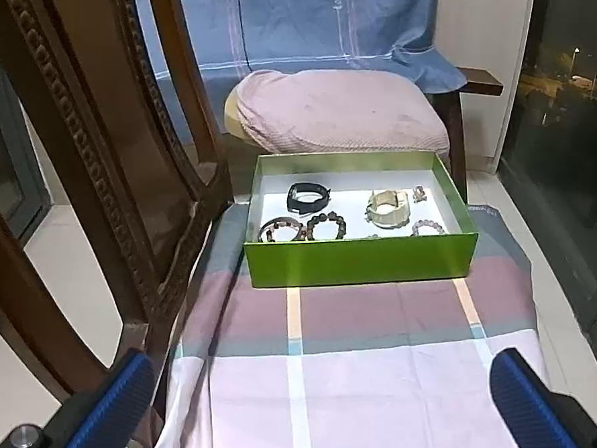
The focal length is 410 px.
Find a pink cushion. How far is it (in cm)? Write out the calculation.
Pixel: (341, 110)
Opposite edges: (224, 108), (438, 116)
Size in pixels = √((438 − 224)² + (116 − 108)²) = 214 px
Physical size ≈ 40.2 cm
Depth = focal length × physical size / size in pixels = 410 × 40.2 / 214 = 77.0 cm
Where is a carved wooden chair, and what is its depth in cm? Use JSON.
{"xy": [43, 76], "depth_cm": 21.3}
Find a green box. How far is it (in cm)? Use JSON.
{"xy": [361, 263], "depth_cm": 48.0}
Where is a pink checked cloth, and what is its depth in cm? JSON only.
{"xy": [354, 398], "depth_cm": 38.4}
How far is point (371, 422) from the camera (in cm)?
36.2
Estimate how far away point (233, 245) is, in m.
0.523
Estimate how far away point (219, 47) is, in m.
1.063
